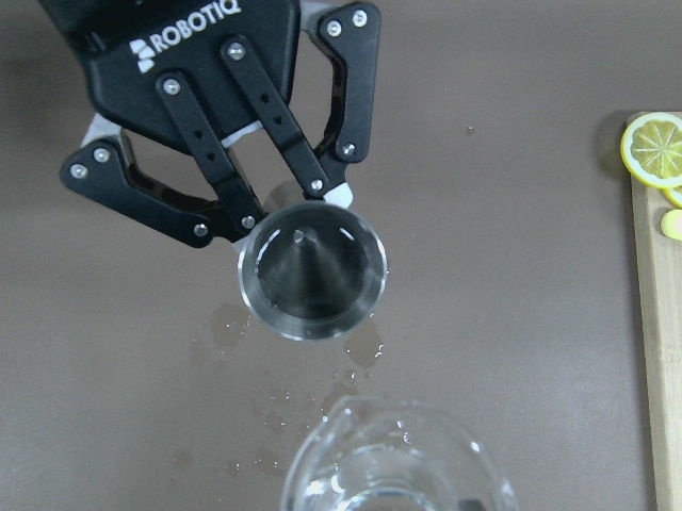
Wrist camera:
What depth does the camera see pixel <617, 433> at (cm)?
Estimated at 37.8 centimeters.
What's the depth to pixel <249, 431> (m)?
Approximately 0.351 meters.
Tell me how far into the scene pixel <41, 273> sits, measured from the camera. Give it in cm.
It's 34.3 centimeters away.
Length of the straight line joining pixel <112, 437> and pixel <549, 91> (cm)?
Roughly 41.5 centimeters.
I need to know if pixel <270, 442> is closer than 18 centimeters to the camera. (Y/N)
N
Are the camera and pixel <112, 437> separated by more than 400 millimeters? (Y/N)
N
